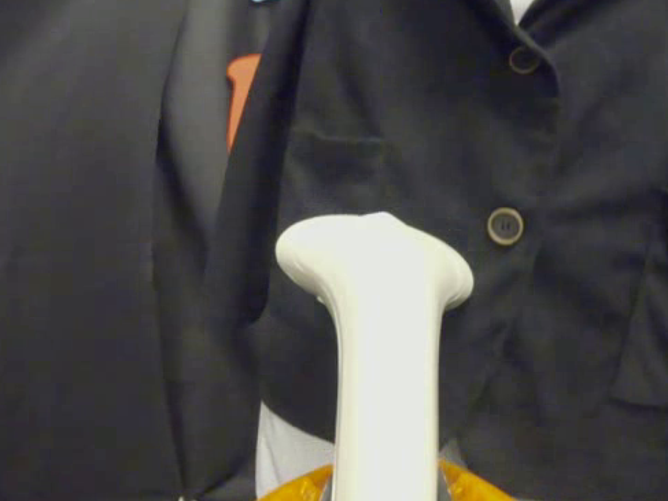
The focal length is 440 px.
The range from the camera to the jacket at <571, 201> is 9.5 inches.
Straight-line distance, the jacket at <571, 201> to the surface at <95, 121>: 30.2 inches.
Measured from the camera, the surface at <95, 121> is 26.9 inches away.
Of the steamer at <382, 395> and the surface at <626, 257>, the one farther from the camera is the surface at <626, 257>.
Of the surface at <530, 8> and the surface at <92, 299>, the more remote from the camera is the surface at <92, 299>.
